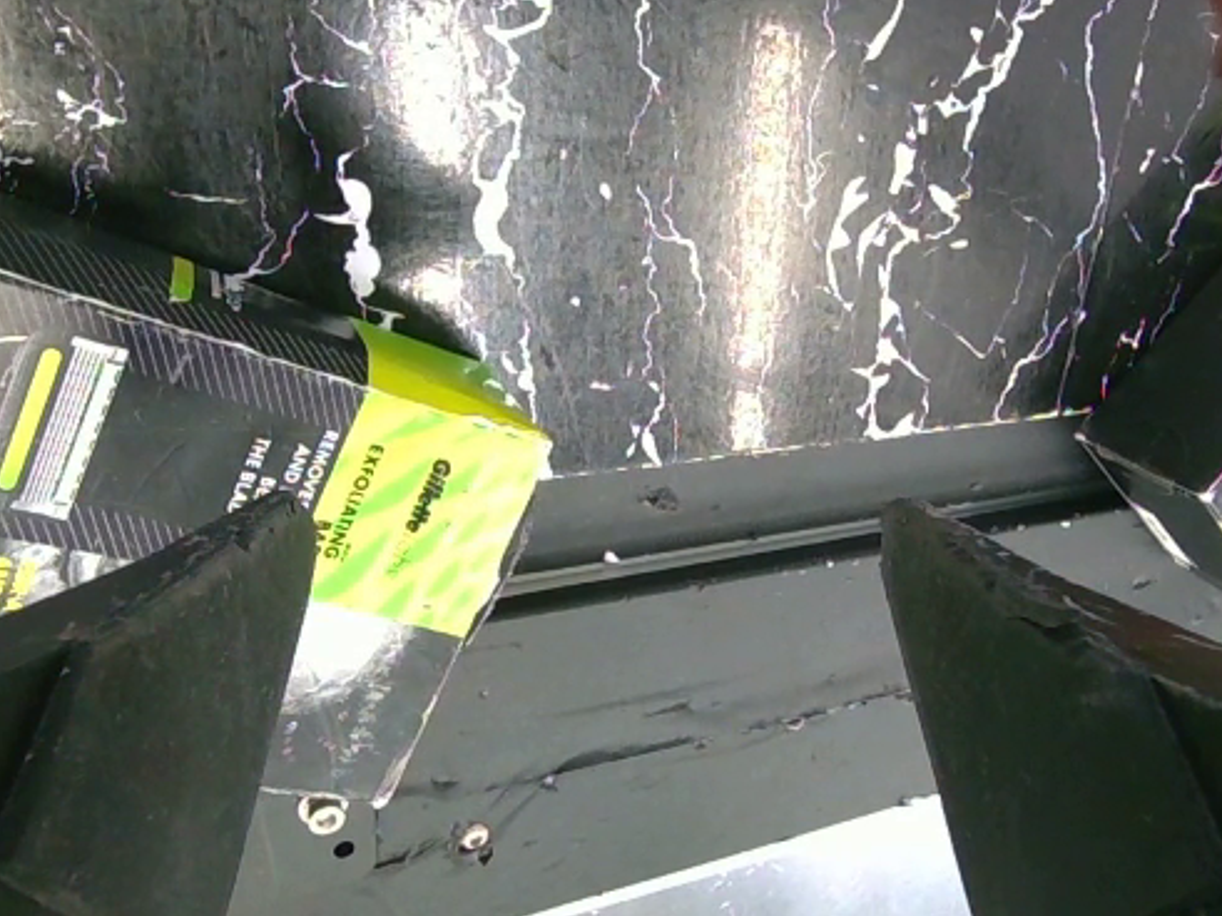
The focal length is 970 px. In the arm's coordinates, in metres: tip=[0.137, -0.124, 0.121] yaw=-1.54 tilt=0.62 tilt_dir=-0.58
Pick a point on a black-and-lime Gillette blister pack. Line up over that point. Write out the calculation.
Black-and-lime Gillette blister pack: at (51, 397)
Spot straight below the gripper: (437, 317)
Error right in the picture ≈ -0.081 m
Error up in the picture ≈ 0.008 m (measured in the arm's xy plane; from this camera angle, the point appears below the landing spot)
Picture right, in the arm's axes = (cos(yaw), sin(yaw)) = (cos(-1.54), sin(-1.54)) = (0.031, -1.000)
Picture up, in the arm's axes = (-sin(yaw), cos(yaw)) = (1.000, 0.031)
Move = error right · picture right + error up · picture up = -0.081 · (0.031, -1.000) + 0.008 · (1.000, 0.031) = (0.005, 0.081) m
New position = tip + move = (0.137, -0.124) + (0.005, 0.081) = (0.142, -0.043) m
Distance to move = √(0.005² + 0.081²) = 0.081 m
Lined up to begin with (within 0.02 m)? 0.081 ≥ 0.02, so no
